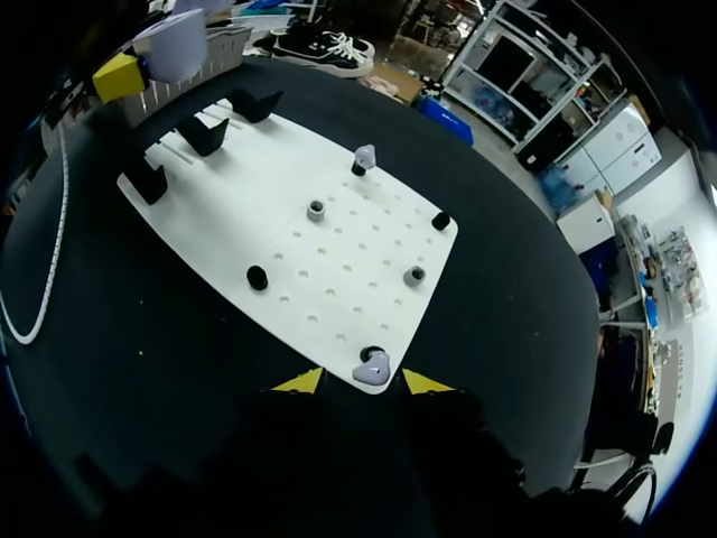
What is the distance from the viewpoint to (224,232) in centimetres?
13.5

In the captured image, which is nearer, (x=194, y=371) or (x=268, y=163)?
(x=194, y=371)

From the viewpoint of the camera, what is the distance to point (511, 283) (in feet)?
0.682

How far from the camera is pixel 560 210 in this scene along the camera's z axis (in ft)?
6.325

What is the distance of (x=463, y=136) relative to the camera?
101.0 centimetres

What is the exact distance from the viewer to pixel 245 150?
0.527ft

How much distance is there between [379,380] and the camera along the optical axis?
3.98 inches

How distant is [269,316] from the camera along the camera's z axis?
0.420ft

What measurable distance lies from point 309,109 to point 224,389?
11.09 inches

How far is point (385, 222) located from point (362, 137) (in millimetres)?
117

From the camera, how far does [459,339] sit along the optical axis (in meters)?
0.167

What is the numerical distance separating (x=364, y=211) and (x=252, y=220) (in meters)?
0.081

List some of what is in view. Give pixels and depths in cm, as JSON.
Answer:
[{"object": "lavender earbud", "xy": [371, 364], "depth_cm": 10.4}]

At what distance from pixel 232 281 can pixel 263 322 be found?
32 millimetres

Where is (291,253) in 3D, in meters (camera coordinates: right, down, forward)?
(-0.045, -0.017, 0.144)

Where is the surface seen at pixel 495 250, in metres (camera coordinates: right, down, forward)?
(0.136, -0.032, 0.215)

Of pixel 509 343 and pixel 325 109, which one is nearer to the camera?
pixel 509 343

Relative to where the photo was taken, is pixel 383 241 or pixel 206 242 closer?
pixel 206 242
